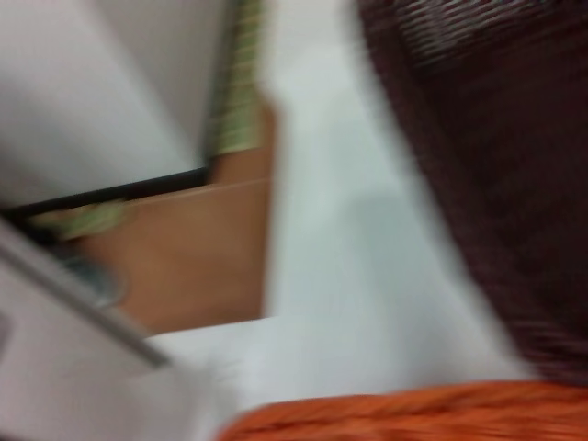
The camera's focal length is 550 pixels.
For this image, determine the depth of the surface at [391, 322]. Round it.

34 cm

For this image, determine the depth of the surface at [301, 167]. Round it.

43 cm

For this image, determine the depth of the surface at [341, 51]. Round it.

49 cm

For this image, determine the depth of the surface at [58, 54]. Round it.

78 cm

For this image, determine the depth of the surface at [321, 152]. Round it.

43 cm

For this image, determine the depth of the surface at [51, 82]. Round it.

83 cm

